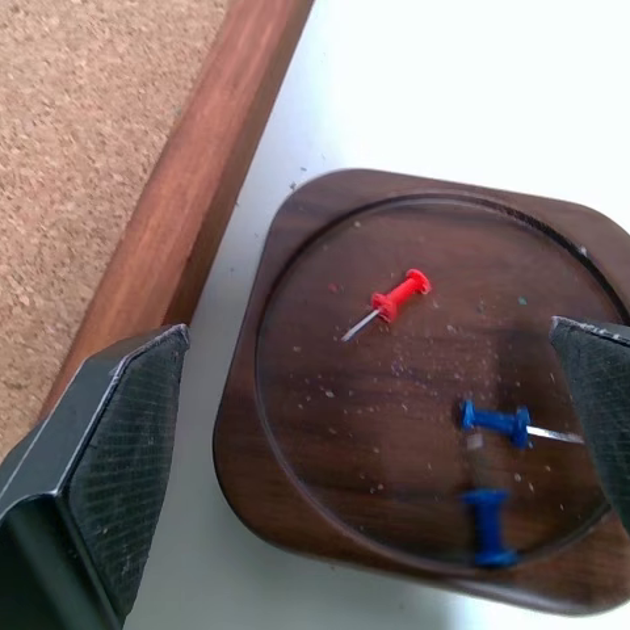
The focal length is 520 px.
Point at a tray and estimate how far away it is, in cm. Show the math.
Pixel: (293, 235)
Endpoints: (418, 577), (483, 187)
Apparent size = sqrt((483 - 418)**2 + (577 - 187)**2) = 395 px
True size ~ 9.1 cm
Depth = focal length * true size / apparent size = 520 * 9.1 / 395 = 12.0 cm
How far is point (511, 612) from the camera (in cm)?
10.2
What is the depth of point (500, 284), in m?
0.121
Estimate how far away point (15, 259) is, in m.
0.124
